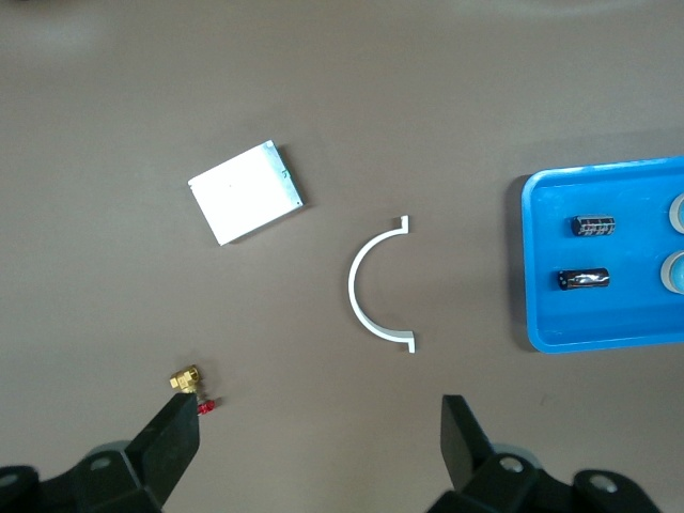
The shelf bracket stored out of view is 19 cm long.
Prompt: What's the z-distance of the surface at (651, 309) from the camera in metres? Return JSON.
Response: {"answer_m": 0.617}

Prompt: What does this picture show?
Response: A robot gripper's two black fingers above a grey-brown surface with a white rectangular piece, a curved white handle-like part, a small brass fitting and a blue tray holding black cylinders and white rings.

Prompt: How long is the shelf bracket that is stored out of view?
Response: 19 cm

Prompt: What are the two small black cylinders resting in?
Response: A blue tray

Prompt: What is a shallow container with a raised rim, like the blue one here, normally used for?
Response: Holding or carrying small items

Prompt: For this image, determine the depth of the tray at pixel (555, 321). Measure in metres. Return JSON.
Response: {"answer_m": 0.621}

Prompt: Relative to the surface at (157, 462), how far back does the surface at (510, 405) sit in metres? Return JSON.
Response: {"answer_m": 0.520}

